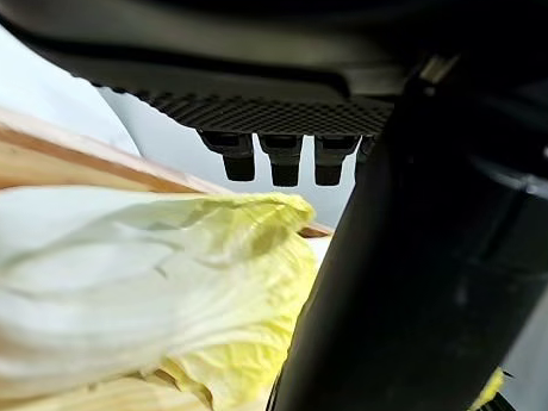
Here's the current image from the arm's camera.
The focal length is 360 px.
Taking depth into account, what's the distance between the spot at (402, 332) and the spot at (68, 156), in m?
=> Best guess: 0.204 metres.
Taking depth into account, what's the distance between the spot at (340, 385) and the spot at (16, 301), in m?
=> Best guess: 0.112 metres.
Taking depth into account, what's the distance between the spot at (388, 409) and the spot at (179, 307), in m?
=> Best guess: 0.126 metres.
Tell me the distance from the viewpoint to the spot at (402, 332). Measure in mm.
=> Depth: 57 millimetres.
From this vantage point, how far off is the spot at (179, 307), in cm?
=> I'd say 17.0 centimetres.
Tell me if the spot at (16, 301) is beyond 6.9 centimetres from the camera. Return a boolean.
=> true
